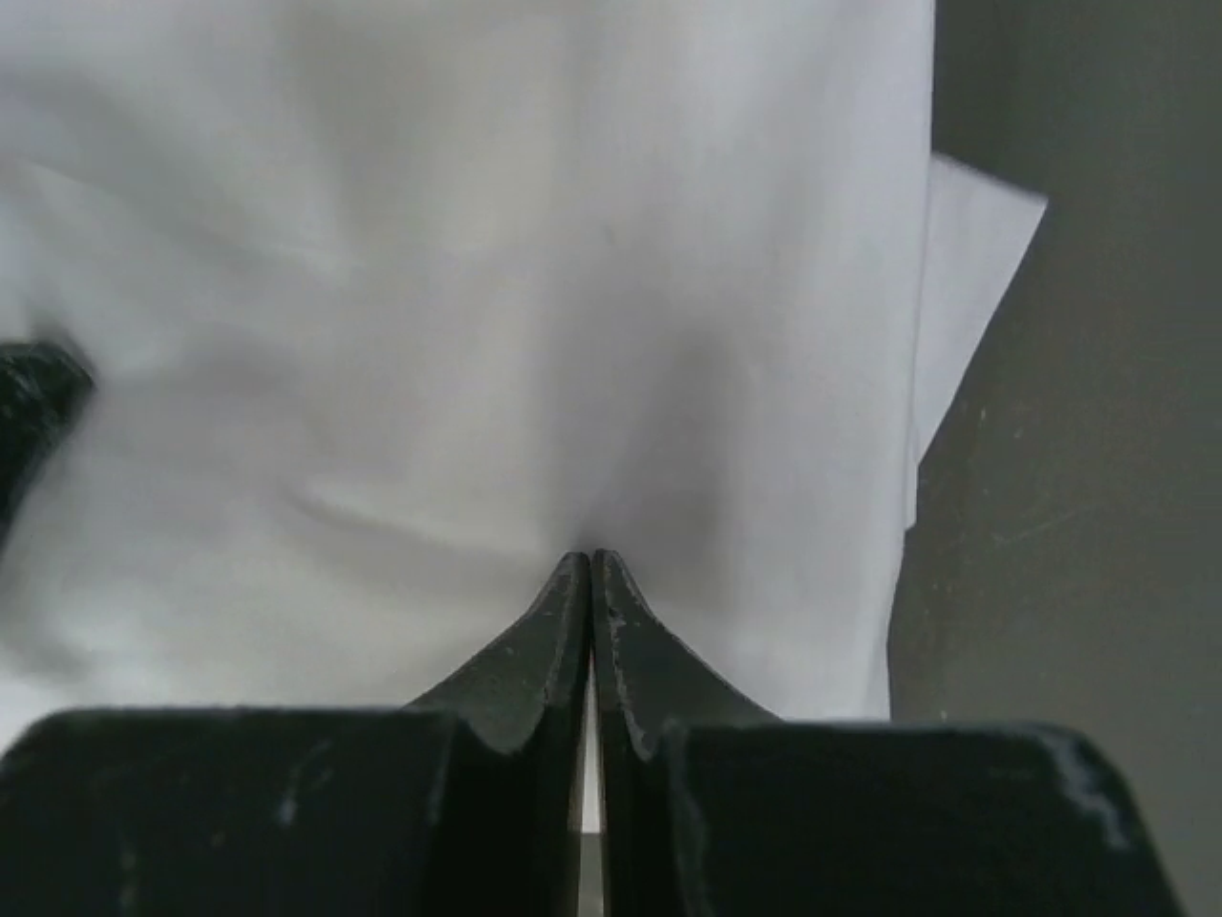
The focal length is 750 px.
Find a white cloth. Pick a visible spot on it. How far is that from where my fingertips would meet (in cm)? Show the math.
Where the fingertips would meet: pixel (592, 566), depth ~ 14.9 cm
White cloth: pixel (447, 295), depth ~ 14.3 cm
Forward = object depth - fingertip depth = 14.3 - 14.9 = -0.6 cm
Right of the fingertips ~ -2.7 cm
Down from the fingertips ~ -5.3 cm
Distance = sqrt(forward**2 + right**2 + down**2) = sqrt((-0.6)**2 + (-2.7)**2 + (-5.3)**2) = 6.0 cm
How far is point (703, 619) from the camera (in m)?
0.158
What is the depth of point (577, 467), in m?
0.151
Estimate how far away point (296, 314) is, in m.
0.145
